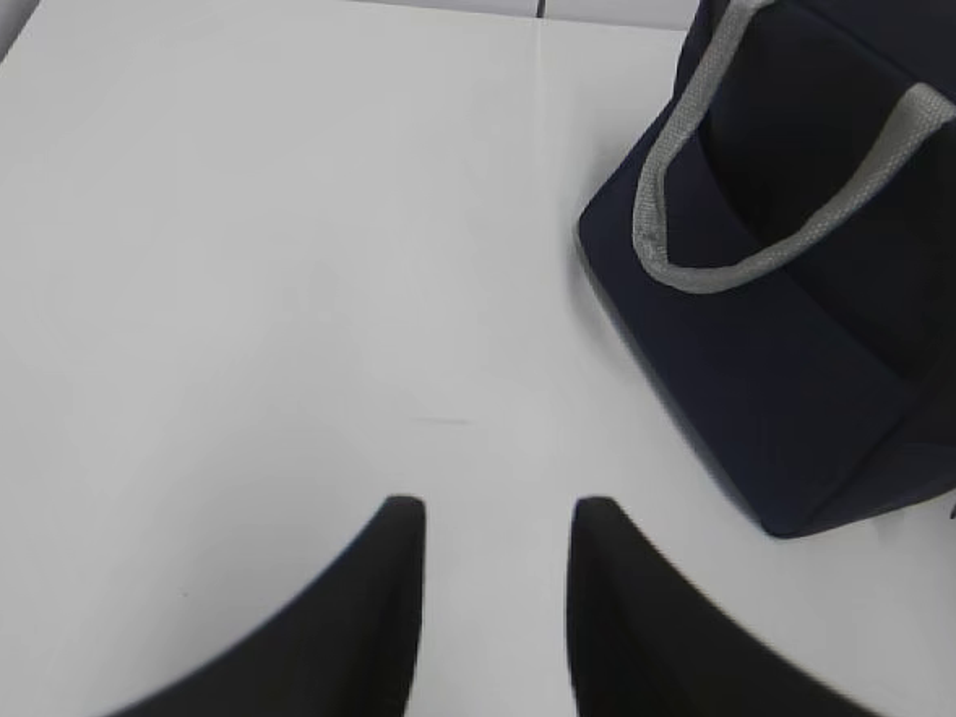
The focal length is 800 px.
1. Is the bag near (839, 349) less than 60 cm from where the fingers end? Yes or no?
yes
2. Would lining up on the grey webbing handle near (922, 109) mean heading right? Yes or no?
yes
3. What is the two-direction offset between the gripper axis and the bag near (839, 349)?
right by 13.8 cm / down by 3.8 cm
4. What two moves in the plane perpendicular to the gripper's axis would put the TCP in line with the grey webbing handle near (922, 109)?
right by 14.2 cm / up by 5.5 cm
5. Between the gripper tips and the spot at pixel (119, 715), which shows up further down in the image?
the spot at pixel (119, 715)
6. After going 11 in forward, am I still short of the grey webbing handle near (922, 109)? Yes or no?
no
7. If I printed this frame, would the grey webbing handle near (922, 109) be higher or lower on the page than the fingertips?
higher
